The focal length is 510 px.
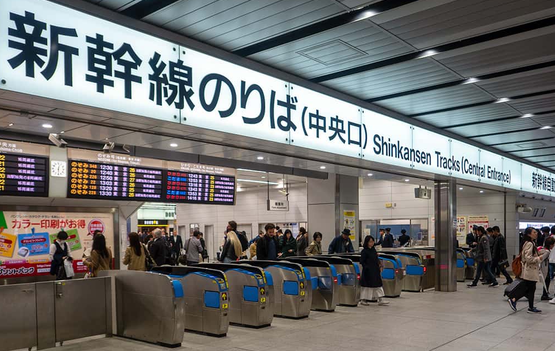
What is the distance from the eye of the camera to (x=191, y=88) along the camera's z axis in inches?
208

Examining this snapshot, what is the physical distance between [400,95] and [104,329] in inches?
221

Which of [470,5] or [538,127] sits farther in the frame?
[538,127]

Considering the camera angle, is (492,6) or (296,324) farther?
(296,324)

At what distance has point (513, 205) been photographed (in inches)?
716

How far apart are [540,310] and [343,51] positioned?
254 inches

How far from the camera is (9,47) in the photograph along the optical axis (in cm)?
384

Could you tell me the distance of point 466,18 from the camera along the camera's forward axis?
4.85 m

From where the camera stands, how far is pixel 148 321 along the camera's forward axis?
6.91 meters

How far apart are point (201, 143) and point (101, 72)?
2.20m

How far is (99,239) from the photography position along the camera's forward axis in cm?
822

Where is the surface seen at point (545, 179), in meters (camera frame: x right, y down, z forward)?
(9.01, 0.12, 16.79)

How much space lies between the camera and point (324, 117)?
280 inches

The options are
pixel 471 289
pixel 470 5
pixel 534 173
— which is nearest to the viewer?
pixel 470 5

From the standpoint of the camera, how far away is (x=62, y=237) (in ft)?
29.8

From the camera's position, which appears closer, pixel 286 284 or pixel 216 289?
pixel 216 289

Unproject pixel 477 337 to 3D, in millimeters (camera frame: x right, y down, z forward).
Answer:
(2740, 2218, 6854)

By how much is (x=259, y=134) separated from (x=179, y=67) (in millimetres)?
1317

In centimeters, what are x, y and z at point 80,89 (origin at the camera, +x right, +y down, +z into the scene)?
(-166, -72, 432)

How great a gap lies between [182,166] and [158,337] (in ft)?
12.3

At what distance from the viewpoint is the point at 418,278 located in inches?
472

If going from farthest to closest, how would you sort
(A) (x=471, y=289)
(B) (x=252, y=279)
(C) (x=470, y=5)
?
(A) (x=471, y=289)
(B) (x=252, y=279)
(C) (x=470, y=5)

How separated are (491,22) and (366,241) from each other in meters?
5.64
